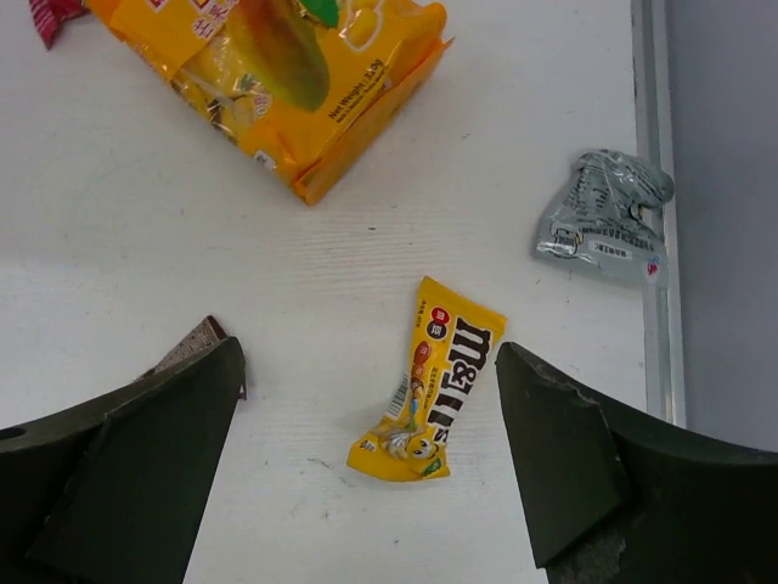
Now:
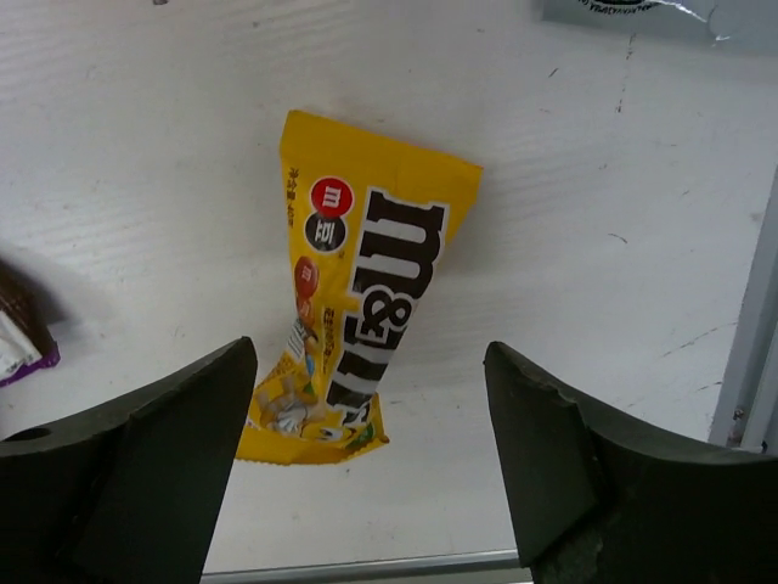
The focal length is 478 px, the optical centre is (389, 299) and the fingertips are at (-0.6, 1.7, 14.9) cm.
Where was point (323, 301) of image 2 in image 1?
[432, 364]
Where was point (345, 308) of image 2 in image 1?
[444, 367]
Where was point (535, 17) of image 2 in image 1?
[529, 258]
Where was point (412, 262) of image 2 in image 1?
[477, 351]
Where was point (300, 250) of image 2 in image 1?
[422, 337]
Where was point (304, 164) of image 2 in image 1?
[429, 299]
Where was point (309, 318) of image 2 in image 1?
[421, 375]
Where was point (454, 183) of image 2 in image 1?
[494, 322]
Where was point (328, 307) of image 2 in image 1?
[434, 367]
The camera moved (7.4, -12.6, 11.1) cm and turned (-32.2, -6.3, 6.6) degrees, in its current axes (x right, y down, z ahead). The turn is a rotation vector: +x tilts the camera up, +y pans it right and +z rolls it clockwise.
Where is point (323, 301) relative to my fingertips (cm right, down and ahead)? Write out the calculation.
Same point in image 1: (432, 364)
Lens distortion: small
Corrected for the turn = (432, 364) rotated by (32.2, 6.3, -6.6) degrees = (485, 71)
Disparity in y = 71 - 301 = -230 px
Pixels from centre = 71 - 299 = -228 px
Depth = (focal length × move down - pixels from centre × move ahead) / disparity = (478 × (-12.6) - (-228) × 11.1) / (-230) = (-6022.8 - (-2530.8)) / (-230) = -3492 / (-230) = 15.2 cm
Right of the camera = (x - centre x) × depth / focal length = (323 - 389) × 15.2 / 478 = -2.1 cm
Down from the camera = (y - centre y) × depth / focal length = (301 - 299) × 15.2 / 478 = 0.1 cm
Offset = (right, down, depth) - fingertips = (-2.1, 0.1, 15.2) - (-0.6, 1.7, 14.9) = (-1.5, -1.6, 0.3) cm
Is that point where the fingertips would close? maybe
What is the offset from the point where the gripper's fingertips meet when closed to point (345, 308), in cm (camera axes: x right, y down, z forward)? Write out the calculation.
Same point in image 1: (444, 367)
Lens distortion: small
Corrected for the turn = (444, 367) rotated by (32.2, 6.3, -6.6) degrees = (498, 73)
Disparity in y = 73 - 308 = -235 px
Pixels from centre = 73 - 299 = -226 px
Depth = (focal length × move down - pixels from centre × move ahead) / disparity = (478 × (-12.6) - (-226) × 11.1) / (-235) = (-6022.8 - (-2508.6)) / (-235) = -3514.2 / (-235) = 15.0 cm
Right of the camera = (x - centre x) × depth / focal length = (345 - 389) × 15.0 / 478 = -1.4 cm
Down from the camera = (y - centre y) × depth / focal length = (308 - 299) × 15.0 / 478 = 0.3 cm
Offset = (right, down, depth) - fingertips = (-1.4, 0.3, 15.0) - (-0.6, 1.7, 14.9) = (-0.8, -1.4, 0.1) cm
Is that point where the fingertips would close? maybe
